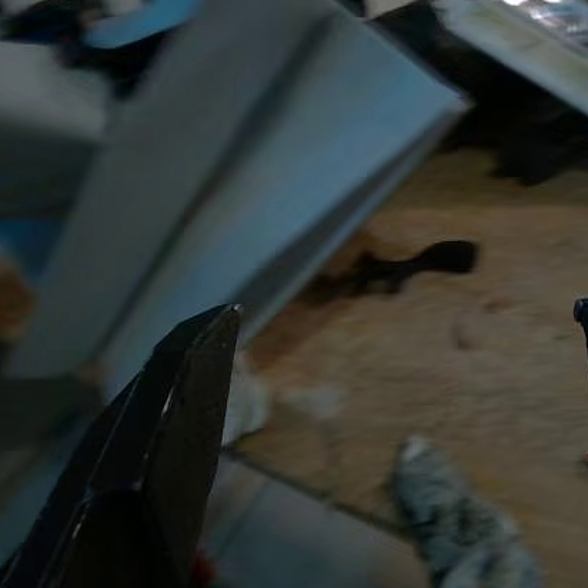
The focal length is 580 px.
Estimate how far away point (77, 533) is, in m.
0.06
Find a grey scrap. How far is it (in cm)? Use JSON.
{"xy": [445, 515], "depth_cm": 19.2}
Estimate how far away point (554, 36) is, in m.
0.41
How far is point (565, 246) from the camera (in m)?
0.31
